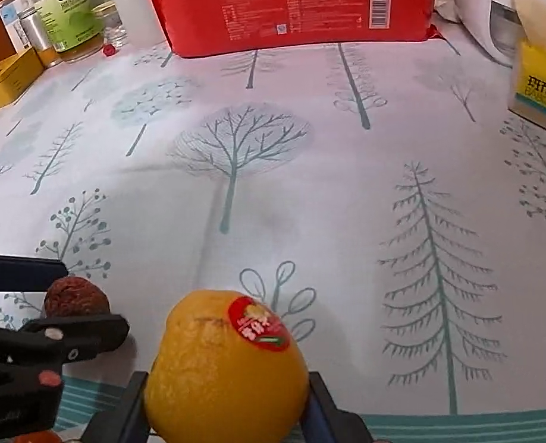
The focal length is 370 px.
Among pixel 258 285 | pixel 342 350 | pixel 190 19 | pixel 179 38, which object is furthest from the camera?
pixel 179 38

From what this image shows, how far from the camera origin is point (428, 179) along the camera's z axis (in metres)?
0.204

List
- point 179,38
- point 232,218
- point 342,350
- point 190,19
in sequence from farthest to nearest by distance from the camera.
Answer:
point 179,38 > point 190,19 > point 232,218 > point 342,350

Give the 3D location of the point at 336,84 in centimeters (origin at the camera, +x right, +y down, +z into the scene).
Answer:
(5.4, -11.4, 28.3)

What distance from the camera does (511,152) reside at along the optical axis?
0.218 metres

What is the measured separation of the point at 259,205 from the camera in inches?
7.91

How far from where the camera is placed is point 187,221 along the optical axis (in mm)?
199

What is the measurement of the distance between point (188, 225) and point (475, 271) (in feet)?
0.504

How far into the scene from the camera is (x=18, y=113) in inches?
14.21

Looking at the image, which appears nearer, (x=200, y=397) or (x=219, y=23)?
(x=200, y=397)

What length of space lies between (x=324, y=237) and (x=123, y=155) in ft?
0.530

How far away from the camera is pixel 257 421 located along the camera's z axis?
0.286ft

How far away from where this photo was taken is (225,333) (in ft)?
0.304

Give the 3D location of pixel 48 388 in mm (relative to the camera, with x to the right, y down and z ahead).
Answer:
(-63, 45, 80)

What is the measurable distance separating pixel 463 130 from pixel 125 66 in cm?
35.2

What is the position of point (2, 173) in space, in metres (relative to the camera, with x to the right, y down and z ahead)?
(-0.250, -0.058, 0.273)

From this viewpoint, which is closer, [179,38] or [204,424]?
[204,424]

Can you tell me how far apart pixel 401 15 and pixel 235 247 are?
30.5cm

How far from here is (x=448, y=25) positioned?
0.383 metres

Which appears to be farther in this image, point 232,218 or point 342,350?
point 232,218

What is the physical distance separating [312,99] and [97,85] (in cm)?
24.3

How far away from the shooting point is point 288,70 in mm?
306

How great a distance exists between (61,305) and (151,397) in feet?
0.265
